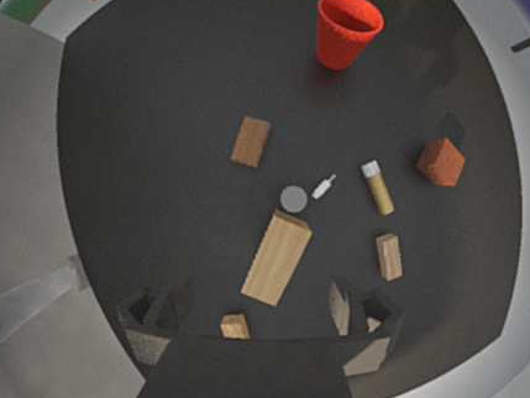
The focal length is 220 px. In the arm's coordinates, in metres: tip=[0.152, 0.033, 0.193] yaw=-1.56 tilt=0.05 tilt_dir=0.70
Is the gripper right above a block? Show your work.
Block: at (277, 257)
Spot straight below the gripper: (268, 250)
Offset right in the image: about 0.009 m
Offset up in the image: about -0.008 m
Image right, in the arm's axes = (cos(yaw), sin(yaw)) = (cos(-1.56), sin(-1.56)) = (0.011, -1.000)
Image up, in the arm's axes = (-sin(yaw), cos(yaw)) = (1.000, 0.011)
Move = offset right * image right + offset up * image up = 0.009 * (0.011, -1.000) + (-0.008) * (1.000, 0.011) = (-0.008, -0.009) m
Target = tip + move = (0.152, 0.033) + (-0.008, -0.009) = (0.144, 0.024) m
Distance to move = sqrt((-0.008)^2 + (-0.009)^2) = 0.012 m
Lined up (within 0.02 m)? 0.012 < 0.02, so yes
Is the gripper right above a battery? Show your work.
Battery: at (378, 188)
Spot straight below the gripper: (268, 250)
Offset right in the image: about 0.140 m
Offset up in the image: about 0.067 m
Image right, in the arm's axes = (cos(yaw), sin(yaw)) = (cos(-1.56), sin(-1.56)) = (0.011, -1.000)
Image up, in the arm's axes = (-sin(yaw), cos(yaw)) = (1.000, 0.011)
Move = offset right * image right + offset up * image up = 0.140 * (0.011, -1.000) + 0.067 * (1.000, 0.011) = (0.069, -0.139) m
Target = tip + move = (0.152, 0.033) + (0.069, -0.139) = (0.221, -0.106) m
Distance to move = sqrt(0.069^2 + (-0.139)^2) = 0.155 m
Lined up (within 0.02 m)? 0.155 >= 0.02, so no
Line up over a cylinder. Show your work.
Cylinder: at (293, 199)
Spot straight below the gripper: (268, 250)
Offset right in the image: about 0.025 m
Offset up in the image: about 0.055 m
Image right, in the arm's axes = (cos(yaw), sin(yaw)) = (cos(-1.56), sin(-1.56)) = (0.011, -1.000)
Image up, in the arm's axes = (-sin(yaw), cos(yaw)) = (1.000, 0.011)
Move = offset right * image right + offset up * image up = 0.025 * (0.011, -1.000) + 0.055 * (1.000, 0.011) = (0.055, -0.024) m
Target = tip + move = (0.152, 0.033) + (0.055, -0.024) = (0.207, 0.009) m
Distance to move = sqrt(0.055^2 + (-0.024)^2) = 0.060 m
Lined up before moving (within 0.02 m)? 0.060 >= 0.02, so no
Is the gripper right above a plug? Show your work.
Plug: at (323, 187)
Spot straight below the gripper: (268, 250)
Offset right in the image: about 0.067 m
Offset up in the image: about 0.066 m
Image right, in the arm's axes = (cos(yaw), sin(yaw)) = (cos(-1.56), sin(-1.56)) = (0.011, -1.000)
Image up, in the arm's axes = (-sin(yaw), cos(yaw)) = (1.000, 0.011)
Move = offset right * image right + offset up * image up = 0.067 * (0.011, -1.000) + 0.066 * (1.000, 0.011) = (0.067, -0.066) m
Target = tip + move = (0.152, 0.033) + (0.067, -0.066) = (0.219, -0.033) m
Distance to move = sqrt(0.067^2 + (-0.066)^2) = 0.094 m
Lined up (within 0.02 m)? 0.094 >= 0.02, so no
